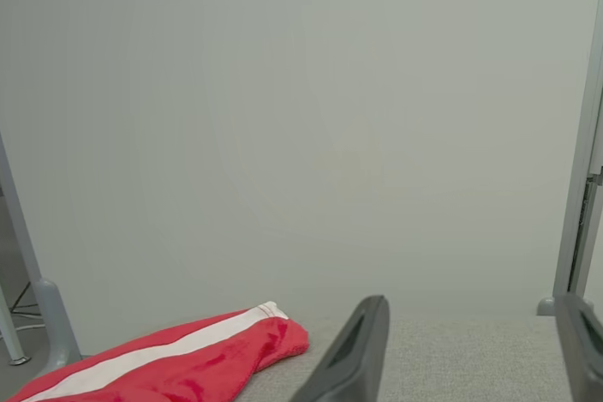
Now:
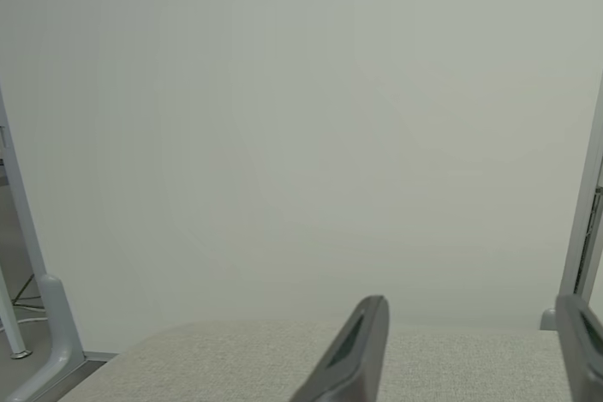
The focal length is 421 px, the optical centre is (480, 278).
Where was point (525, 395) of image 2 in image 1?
[515, 375]
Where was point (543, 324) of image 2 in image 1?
[539, 311]
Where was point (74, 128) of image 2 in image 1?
[64, 130]
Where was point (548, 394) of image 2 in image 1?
[539, 374]
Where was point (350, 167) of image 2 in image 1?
[340, 161]
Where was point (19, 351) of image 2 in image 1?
[17, 358]
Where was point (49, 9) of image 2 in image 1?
[35, 13]
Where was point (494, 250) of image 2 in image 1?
[488, 241]
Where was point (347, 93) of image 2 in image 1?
[334, 87]
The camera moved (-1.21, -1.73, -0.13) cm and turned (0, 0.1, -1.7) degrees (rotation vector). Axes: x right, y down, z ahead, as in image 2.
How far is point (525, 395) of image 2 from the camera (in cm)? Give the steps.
Match in image 1: (515, 375)
Lens distortion: small
Corrected for the turn = (515, 375) rotated by (0, -0.1, 1.7) degrees = (511, 376)
Shift in y = 376 - 395 = -19 px
Pixels from centre = 376 - 278 = 98 px
Depth = (focal length * move down - pixels from centre * move ahead) / shift = (421 * (-1.73) - 98 * (-0.13)) / (-19) = (-728.33 - (-12.74)) / (-19) = -715.59 / (-19) = 37.7 cm
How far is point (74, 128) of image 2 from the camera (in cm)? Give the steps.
Match in image 1: (64, 130)
Lens distortion: too large to triangulate
Depth by eye ~ 67.3 cm
